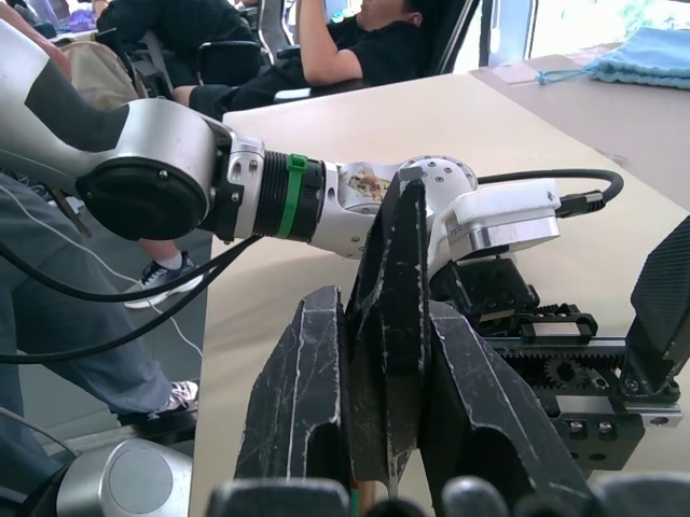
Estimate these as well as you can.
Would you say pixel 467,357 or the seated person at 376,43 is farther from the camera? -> seated person at 376,43
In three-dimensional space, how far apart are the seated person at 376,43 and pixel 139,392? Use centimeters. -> 100.3
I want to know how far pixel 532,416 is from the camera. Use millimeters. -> 60
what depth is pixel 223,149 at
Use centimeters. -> 25.3
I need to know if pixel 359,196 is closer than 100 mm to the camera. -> nope
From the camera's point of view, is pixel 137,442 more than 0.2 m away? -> yep
